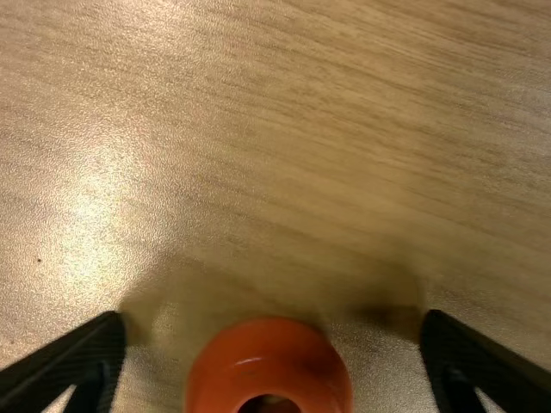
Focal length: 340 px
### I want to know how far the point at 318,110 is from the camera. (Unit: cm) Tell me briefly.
The range from the camera to the point at 318,110 is 8.6 cm.

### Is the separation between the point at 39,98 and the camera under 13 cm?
yes

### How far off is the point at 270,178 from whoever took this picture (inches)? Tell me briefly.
The camera sees the point at 270,178 at a depth of 3.5 in.

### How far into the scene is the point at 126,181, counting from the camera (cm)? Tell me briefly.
Seen from the camera, the point at 126,181 lies at a depth of 8.9 cm.

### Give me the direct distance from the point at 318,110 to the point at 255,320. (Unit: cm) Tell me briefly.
From the point at 318,110 to the point at 255,320 it is 5.8 cm.

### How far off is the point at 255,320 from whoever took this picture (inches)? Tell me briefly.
From the lens, the point at 255,320 is about 3.5 in away.

